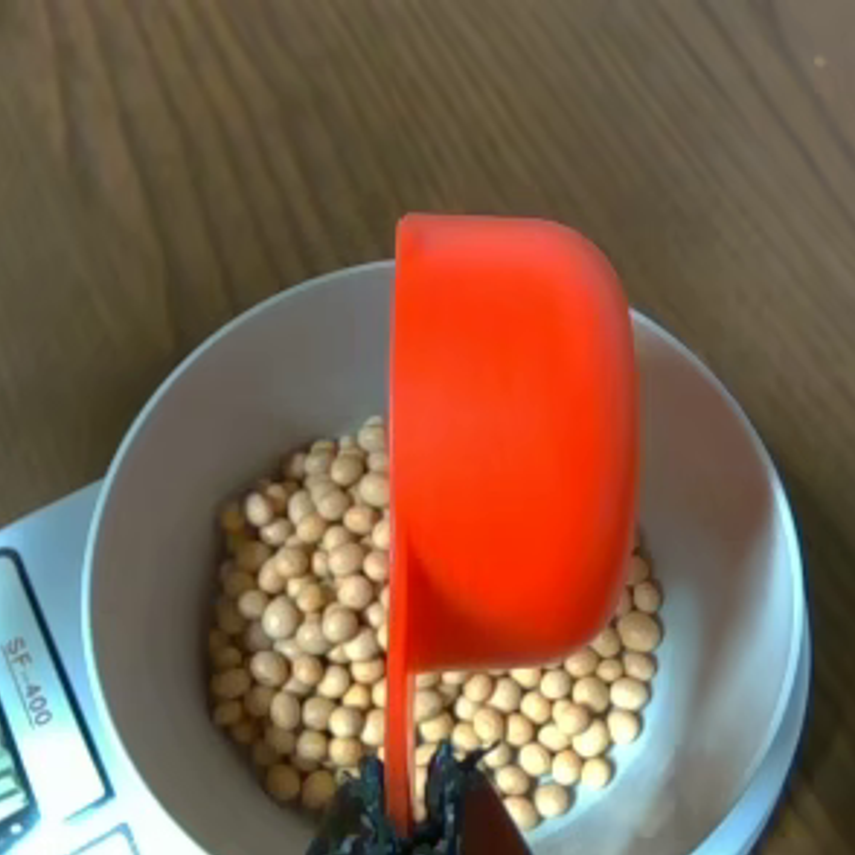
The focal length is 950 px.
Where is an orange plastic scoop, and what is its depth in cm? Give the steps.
Location: (507, 330)
Edges: (392, 523), (633, 525)
Size in pixels = √((633 - 392)² + (525 - 523)²) = 241 px
True size ≈ 2.7 cm
Depth = focal length · true size / size in pixels = 950 · 2.7 / 241 = 10.6 cm
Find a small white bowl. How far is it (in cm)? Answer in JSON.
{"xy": [283, 379], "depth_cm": 19.0}
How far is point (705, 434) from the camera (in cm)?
17.0
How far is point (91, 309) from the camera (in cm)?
27.9
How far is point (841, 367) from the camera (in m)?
0.258
